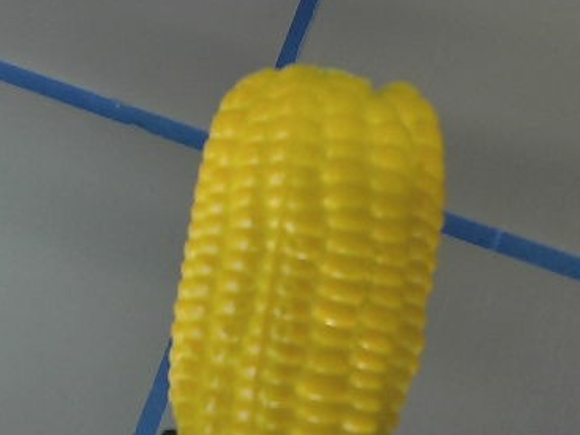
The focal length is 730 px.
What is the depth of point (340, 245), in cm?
13.1
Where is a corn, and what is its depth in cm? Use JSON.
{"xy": [313, 241], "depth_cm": 13.2}
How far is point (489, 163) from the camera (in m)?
0.327
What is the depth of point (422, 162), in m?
0.138
